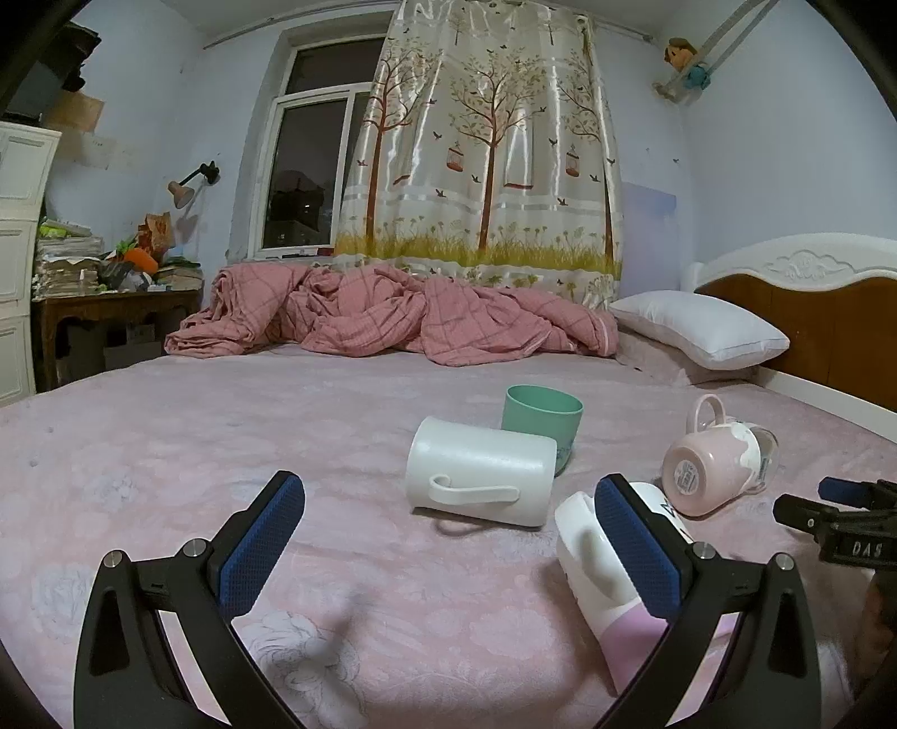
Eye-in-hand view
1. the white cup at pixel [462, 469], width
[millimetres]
71 mm, roughly.
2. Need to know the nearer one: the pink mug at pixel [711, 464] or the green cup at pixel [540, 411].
The pink mug is nearer.
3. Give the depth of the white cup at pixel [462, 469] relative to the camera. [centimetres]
Approximately 24.9 cm.
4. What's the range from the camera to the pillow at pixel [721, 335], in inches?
27.7 in from the camera.
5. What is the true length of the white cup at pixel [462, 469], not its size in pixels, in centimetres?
Approximately 10.9 cm.
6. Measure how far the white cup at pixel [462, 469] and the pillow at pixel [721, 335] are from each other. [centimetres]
I'd say 87.2 cm.
